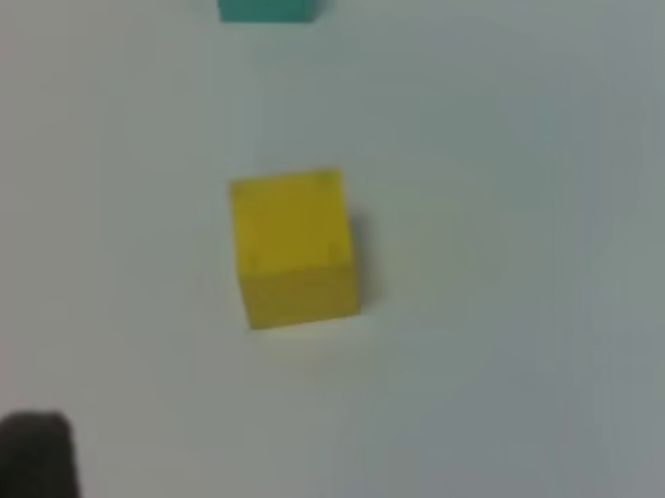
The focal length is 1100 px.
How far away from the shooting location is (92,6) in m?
0.509

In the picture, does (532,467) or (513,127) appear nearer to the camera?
(532,467)

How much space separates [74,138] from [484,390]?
0.664 feet

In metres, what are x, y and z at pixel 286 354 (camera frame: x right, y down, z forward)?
(-0.016, 0.037, 0.398)

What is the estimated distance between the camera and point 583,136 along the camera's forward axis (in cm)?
44.4

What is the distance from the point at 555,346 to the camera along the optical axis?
0.390m

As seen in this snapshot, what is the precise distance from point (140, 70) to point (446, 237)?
15.9cm

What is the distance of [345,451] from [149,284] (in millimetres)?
101

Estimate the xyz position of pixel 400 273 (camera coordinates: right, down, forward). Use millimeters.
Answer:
(25, 9, 413)

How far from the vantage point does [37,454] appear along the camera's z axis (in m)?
0.111

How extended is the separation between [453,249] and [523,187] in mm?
41

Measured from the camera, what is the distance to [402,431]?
1.236ft

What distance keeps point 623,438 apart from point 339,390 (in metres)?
0.098

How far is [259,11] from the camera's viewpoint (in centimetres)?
48.8

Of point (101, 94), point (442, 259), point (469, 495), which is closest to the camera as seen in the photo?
point (469, 495)

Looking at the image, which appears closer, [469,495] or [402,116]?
[469,495]

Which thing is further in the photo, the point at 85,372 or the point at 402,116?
the point at 402,116

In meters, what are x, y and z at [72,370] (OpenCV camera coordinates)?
(-0.091, 0.042, 0.401)

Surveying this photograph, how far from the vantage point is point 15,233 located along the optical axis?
43.9 cm

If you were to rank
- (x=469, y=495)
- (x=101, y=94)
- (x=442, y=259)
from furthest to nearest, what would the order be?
(x=101, y=94) > (x=442, y=259) > (x=469, y=495)

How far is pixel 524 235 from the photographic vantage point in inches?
16.48

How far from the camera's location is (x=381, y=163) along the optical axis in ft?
1.458

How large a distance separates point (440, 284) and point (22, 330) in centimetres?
15.2
